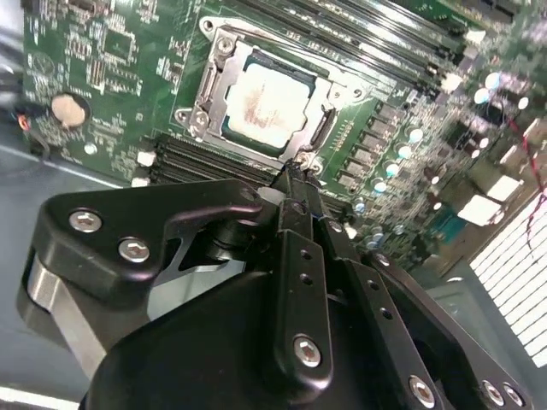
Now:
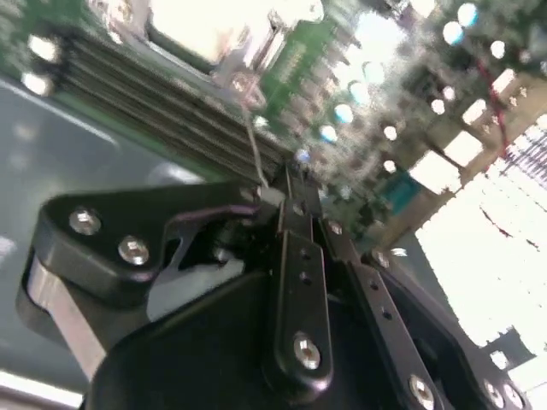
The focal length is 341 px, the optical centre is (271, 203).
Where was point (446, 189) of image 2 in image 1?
[490, 220]
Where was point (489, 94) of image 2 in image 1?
[519, 138]
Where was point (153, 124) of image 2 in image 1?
hidden
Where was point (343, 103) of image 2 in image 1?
[390, 161]
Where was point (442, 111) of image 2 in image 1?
[479, 154]
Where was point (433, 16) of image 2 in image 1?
[461, 83]
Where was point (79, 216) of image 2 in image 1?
on the gripper
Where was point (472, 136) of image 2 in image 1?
[509, 177]
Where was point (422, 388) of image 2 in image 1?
on the gripper
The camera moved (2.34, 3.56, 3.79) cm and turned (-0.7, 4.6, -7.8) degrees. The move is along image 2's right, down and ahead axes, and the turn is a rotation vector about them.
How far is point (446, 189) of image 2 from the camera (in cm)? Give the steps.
In image 1: (490, 220)
Lens distortion: small
Corrected for the turn = (490, 220) rotated by (0.7, -4.6, 7.8) degrees = (449, 242)
Parallax in y = 242 − 189 = 53 px
Pixels from centre = 242 − 203 = 39 px
Depth = (focal length × move down − pixels from centre × move ahead) / parallax = (341 × 3.56 − 39 × 3.79) / 53 = (1213.96 − 147.81) / 53 = 1066.15 / 53 = 20.1 cm
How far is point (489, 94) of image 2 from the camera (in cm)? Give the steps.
In image 1: (519, 138)
Lens distortion: small
Corrected for the turn = (519, 138) rotated by (0.7, -4.6, 7.8) degrees = (486, 168)
Parallax in y = 168 − 94 = 74 px
Pixels from centre = 168 − 203 = -35 px
Depth = (focal length × move down − pixels from centre × move ahead) / parallax = (341 × 3.56 − (-35) × 3.79) / 74 = (1213.96 − (-132.65)) / 74 = 1346.61 / 74 = 18.2 cm
